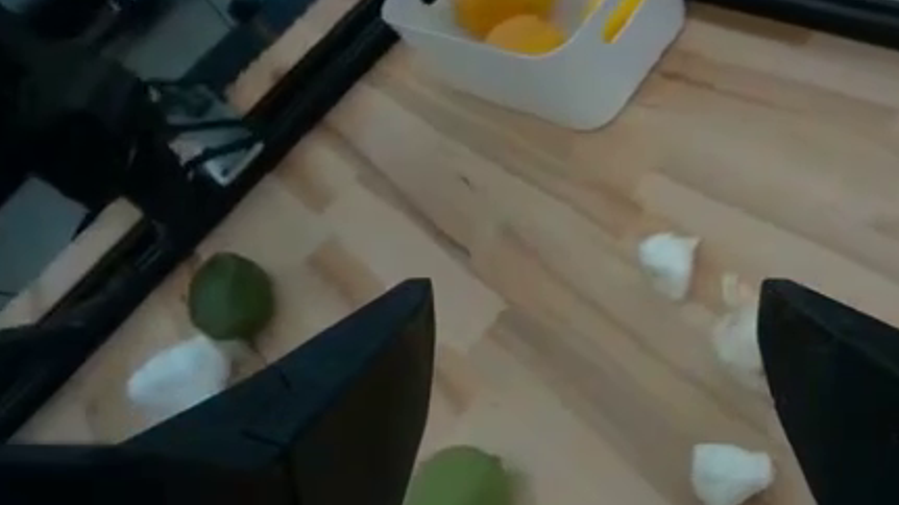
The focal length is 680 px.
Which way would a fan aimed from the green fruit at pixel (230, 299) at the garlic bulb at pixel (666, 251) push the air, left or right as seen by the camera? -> right
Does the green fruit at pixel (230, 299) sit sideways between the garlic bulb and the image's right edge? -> no
